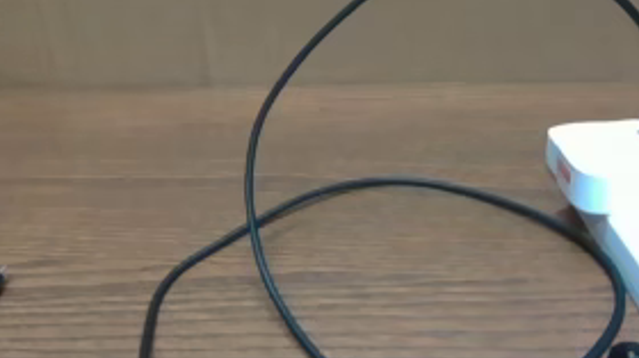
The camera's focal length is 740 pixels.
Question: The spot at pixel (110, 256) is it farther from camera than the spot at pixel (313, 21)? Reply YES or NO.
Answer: NO

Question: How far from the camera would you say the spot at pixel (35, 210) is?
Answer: 48.9 cm

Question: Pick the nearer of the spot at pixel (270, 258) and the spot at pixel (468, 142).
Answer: The spot at pixel (270, 258)

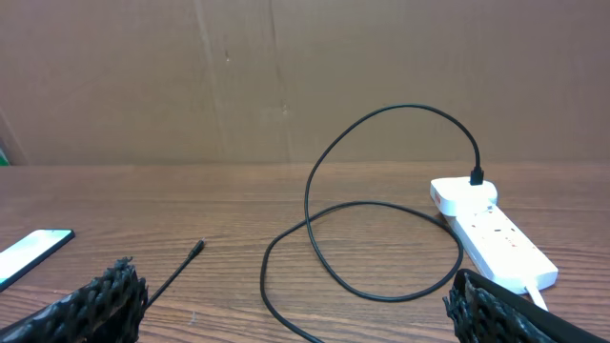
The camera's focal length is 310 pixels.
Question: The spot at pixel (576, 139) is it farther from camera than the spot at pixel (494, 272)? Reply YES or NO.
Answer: YES

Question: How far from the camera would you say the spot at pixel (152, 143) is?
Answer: 72.0 cm

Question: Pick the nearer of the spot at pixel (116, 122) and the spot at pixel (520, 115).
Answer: The spot at pixel (520, 115)

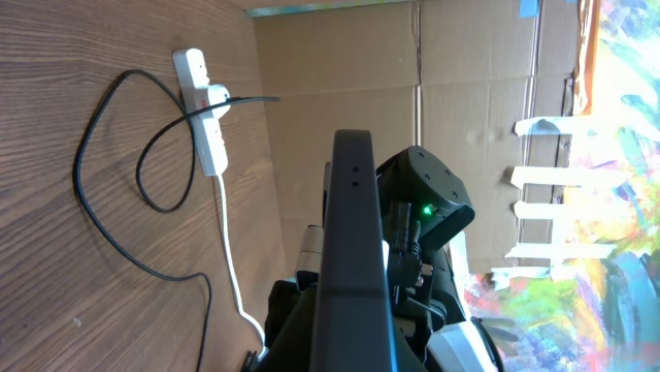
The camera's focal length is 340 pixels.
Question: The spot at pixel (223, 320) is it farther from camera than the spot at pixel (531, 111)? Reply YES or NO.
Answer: NO

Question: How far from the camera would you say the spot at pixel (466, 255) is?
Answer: 107.3 cm

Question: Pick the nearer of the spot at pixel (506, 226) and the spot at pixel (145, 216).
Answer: The spot at pixel (145, 216)

